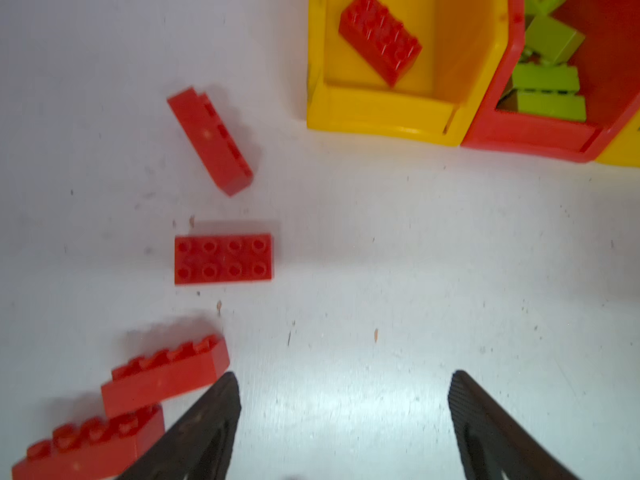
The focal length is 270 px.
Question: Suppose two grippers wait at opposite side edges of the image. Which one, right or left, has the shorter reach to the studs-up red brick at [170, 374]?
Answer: left

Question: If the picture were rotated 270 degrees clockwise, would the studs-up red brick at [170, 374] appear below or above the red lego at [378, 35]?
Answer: below

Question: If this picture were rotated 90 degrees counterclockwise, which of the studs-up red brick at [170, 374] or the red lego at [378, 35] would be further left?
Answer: the red lego

